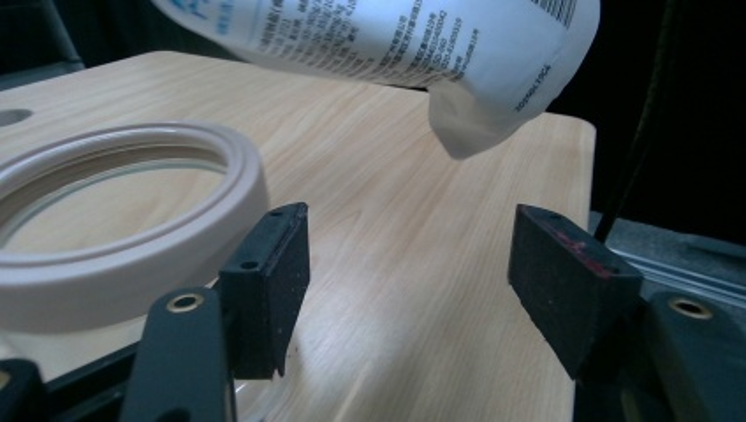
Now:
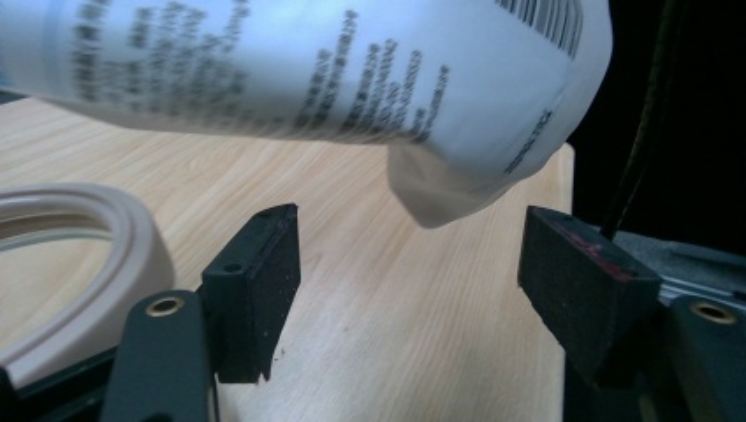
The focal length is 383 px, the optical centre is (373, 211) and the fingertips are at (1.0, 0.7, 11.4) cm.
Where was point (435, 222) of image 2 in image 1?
[462, 154]
